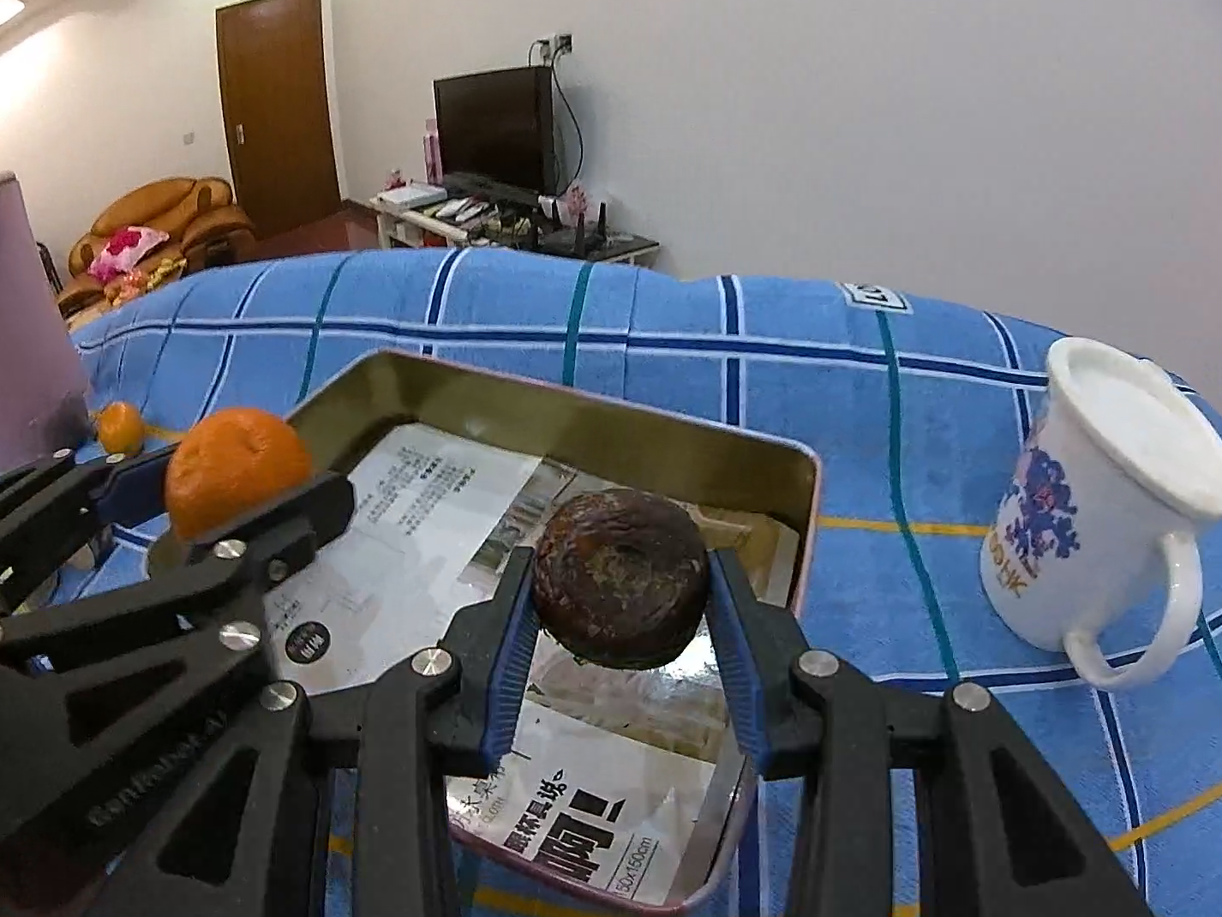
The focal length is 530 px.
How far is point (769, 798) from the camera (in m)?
0.122
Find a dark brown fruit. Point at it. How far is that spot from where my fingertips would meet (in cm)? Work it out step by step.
Where the fingertips would meet: pixel (624, 571), depth ~ 12.9 cm
Dark brown fruit: pixel (620, 569), depth ~ 10.1 cm
Forward = object depth - fingertip depth = 10.1 - 12.9 = -2.8 cm
Right of the fingertips ~ -0.1 cm
Down from the fingertips ~ -0.9 cm
Distance = sqrt(forward**2 + right**2 + down**2) = sqrt((-2.8)**2 + (-0.1)**2 + (-0.9)**2) = 2.9 cm
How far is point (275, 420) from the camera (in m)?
0.125
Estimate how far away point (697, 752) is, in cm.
13.3
